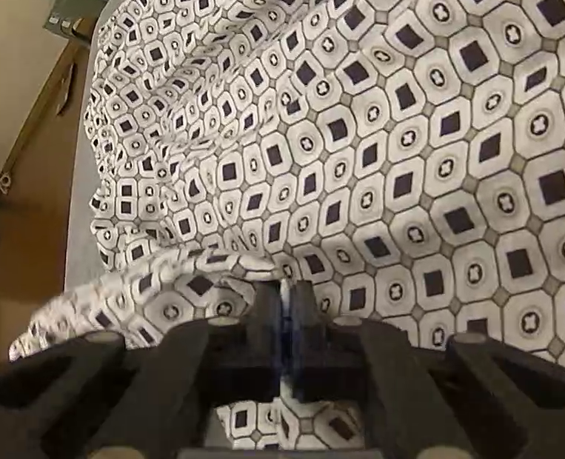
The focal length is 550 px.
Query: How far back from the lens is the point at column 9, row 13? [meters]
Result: 2.376 meters or so.
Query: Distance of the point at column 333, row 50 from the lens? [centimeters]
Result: Approximately 20.9 centimeters.
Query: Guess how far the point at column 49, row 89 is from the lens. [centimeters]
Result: 299.1 centimeters from the camera.
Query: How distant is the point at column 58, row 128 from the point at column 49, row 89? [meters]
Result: About 0.339 meters.
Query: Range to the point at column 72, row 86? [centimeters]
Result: Somewhere near 275.8 centimeters.
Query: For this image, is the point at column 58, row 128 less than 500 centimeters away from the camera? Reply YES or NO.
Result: YES.
